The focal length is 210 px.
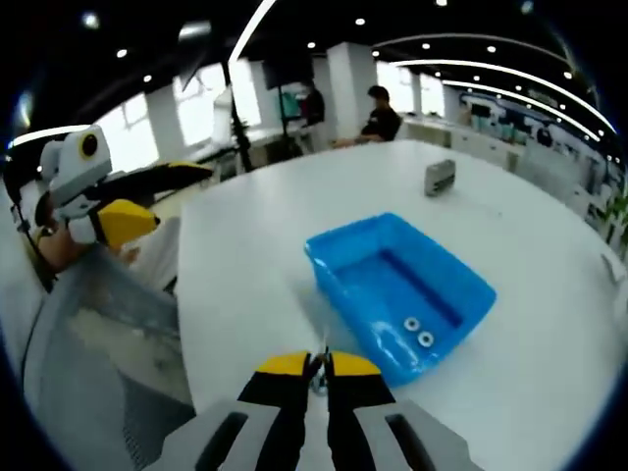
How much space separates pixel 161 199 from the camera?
129.73 inches

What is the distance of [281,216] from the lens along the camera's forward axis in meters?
0.384

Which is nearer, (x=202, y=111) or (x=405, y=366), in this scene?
(x=405, y=366)

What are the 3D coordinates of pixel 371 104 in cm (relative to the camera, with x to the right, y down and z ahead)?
(100.5, -268.9, 303.7)

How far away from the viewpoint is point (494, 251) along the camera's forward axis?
9.50 inches

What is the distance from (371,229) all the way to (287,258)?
12.0 centimetres

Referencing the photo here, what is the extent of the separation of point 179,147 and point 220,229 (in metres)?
3.909

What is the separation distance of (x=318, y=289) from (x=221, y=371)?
0.140m

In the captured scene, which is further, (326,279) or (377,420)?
(326,279)

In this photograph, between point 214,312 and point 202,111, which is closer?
point 214,312

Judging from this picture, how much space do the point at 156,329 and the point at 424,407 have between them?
0.294 meters

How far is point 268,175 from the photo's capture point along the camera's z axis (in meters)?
0.620

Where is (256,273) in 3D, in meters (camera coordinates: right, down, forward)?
(-0.080, 0.030, 0.270)

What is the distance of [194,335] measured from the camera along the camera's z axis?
19.7 centimetres

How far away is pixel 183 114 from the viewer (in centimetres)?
258.7

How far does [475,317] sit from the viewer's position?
0.124 meters

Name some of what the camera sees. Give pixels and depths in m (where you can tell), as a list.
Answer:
- tweezers [321,355]
- blue container [343,294]: 0.163 m

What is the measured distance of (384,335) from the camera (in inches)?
7.07
